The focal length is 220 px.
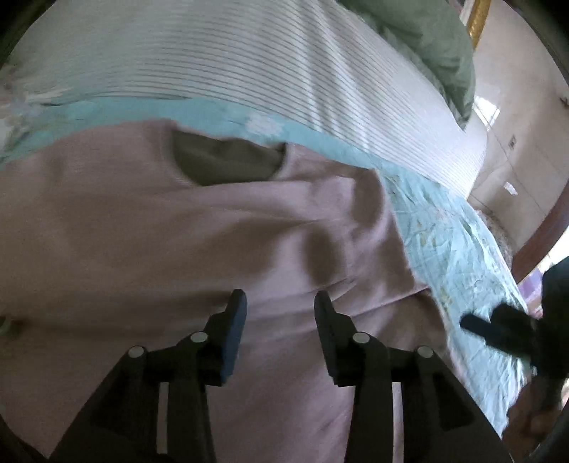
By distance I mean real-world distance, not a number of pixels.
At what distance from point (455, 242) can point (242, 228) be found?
405 mm

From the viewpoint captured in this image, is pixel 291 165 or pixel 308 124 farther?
pixel 308 124

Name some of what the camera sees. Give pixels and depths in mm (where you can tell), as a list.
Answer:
- cream wall (515, 107)
- long white ribbed pillow (248, 61): 247 mm

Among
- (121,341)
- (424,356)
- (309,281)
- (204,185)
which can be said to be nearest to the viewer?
(424,356)

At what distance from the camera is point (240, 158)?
242mm

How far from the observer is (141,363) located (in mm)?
60

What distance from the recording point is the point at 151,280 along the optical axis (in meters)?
0.125

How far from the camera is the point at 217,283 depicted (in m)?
0.141

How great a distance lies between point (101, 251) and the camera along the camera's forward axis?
0.395ft

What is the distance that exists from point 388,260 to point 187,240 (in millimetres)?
200

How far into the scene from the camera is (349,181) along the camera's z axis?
0.931ft

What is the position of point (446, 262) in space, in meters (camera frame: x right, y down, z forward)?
(0.267, 0.036, 0.281)

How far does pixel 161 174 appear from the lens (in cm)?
18.5

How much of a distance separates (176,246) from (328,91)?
34.0cm

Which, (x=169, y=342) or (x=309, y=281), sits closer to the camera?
(x=169, y=342)

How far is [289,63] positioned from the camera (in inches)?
10.28

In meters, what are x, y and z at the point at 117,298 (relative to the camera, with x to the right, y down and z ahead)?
(-0.104, 0.037, 0.109)

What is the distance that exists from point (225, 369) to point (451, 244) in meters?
0.427
